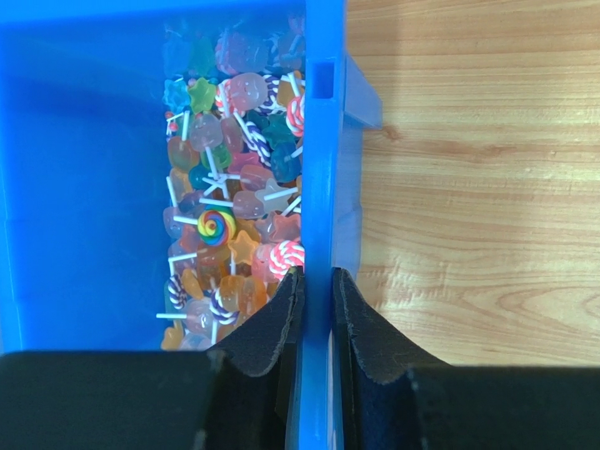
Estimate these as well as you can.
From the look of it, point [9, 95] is 17 centimeters from the camera.
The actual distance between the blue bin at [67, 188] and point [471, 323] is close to 23 centimeters.
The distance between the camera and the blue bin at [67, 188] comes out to 20 centimeters.
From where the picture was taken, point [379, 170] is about 23 centimeters away.
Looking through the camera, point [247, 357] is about 7 centimeters away.
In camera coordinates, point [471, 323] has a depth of 23 centimeters.
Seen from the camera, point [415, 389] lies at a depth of 4 centimeters.
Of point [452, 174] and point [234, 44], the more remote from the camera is point [452, 174].
